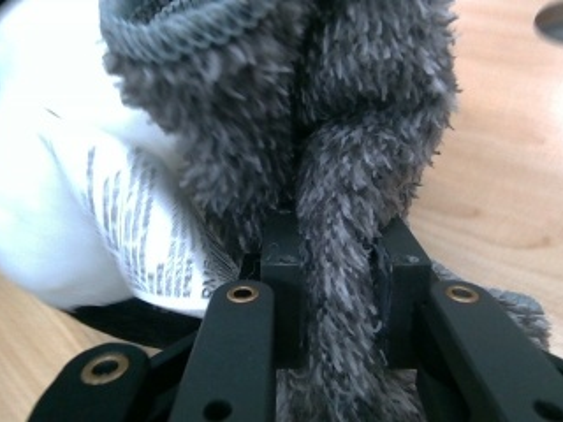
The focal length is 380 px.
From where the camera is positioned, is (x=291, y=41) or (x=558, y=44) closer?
(x=291, y=41)

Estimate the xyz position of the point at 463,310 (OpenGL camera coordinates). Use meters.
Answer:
(0.032, -0.017, -0.065)

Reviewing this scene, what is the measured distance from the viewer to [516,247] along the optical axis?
17.7 centimetres

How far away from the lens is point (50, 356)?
0.700 ft

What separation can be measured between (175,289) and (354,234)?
4.8 cm

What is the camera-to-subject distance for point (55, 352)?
0.21 m

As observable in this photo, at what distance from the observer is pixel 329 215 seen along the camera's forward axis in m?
0.08

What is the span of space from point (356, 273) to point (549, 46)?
0.822ft

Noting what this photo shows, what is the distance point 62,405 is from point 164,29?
6.5cm

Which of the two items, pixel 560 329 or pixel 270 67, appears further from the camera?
pixel 560 329

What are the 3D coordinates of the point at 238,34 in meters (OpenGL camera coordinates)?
(-0.008, 0.034, -0.074)

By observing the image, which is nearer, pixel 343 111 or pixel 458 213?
pixel 343 111

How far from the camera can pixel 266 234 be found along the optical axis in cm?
8.6

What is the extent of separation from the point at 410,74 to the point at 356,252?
0.04 meters

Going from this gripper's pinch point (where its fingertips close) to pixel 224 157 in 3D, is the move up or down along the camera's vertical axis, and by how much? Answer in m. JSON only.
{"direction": "up", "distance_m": 0.019}

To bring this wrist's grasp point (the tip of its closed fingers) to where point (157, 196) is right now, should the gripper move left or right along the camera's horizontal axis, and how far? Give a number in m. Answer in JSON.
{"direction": "left", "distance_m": 0.044}

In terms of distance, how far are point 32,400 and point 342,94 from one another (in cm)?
22.3

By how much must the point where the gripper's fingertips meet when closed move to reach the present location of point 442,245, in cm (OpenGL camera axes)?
(6.6, -1.1, -7.5)

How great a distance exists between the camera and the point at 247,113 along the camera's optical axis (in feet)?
0.27

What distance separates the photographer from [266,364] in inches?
2.14

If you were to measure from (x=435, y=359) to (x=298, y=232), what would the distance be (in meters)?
0.04

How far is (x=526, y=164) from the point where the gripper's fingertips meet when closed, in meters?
0.15

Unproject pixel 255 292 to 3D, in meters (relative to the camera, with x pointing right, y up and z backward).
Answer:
(-0.005, -0.015, -0.072)

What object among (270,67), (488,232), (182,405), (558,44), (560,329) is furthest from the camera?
(558,44)

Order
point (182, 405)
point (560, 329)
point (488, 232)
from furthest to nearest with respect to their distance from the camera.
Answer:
point (488, 232) > point (560, 329) > point (182, 405)

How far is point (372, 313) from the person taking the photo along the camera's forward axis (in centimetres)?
7.7

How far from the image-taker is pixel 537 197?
186mm
